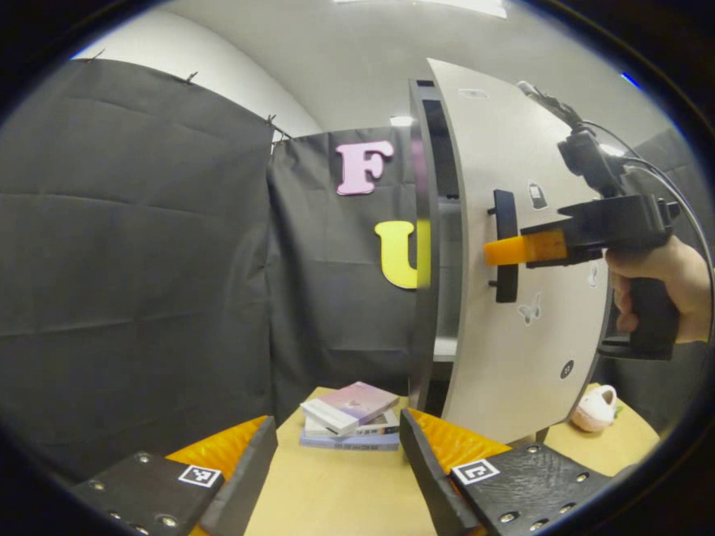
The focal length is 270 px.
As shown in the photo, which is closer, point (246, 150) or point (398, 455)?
point (398, 455)

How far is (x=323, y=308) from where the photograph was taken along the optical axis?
1073mm

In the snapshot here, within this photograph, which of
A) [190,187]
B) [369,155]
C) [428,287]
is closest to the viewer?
[428,287]

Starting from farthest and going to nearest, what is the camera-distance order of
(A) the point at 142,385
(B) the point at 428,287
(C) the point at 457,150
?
(A) the point at 142,385, (B) the point at 428,287, (C) the point at 457,150

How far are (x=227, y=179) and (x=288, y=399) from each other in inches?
46.22

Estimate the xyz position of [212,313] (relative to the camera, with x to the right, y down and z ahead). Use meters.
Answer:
(-0.524, 0.187, 0.825)

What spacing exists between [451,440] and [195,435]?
3.347 ft

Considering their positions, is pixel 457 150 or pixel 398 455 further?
pixel 398 455

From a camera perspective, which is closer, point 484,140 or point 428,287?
point 484,140

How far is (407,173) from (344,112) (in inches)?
81.69

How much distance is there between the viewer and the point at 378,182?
1152mm

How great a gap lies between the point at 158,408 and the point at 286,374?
62.2 cm

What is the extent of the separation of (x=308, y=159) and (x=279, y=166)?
0.150 metres

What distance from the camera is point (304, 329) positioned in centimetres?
108.0

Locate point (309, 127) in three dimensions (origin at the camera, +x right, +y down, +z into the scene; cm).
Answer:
(-46.5, -170.7, 236.8)

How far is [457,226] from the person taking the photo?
0.702 meters

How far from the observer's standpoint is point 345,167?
1186 mm

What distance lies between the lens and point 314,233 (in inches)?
44.39

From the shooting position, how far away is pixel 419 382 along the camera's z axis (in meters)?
0.440

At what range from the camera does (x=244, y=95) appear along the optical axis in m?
1.397

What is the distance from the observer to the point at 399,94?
208.1 centimetres

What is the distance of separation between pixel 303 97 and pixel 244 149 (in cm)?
184.6

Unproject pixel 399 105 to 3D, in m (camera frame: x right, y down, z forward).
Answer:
(0.514, -2.004, 2.299)
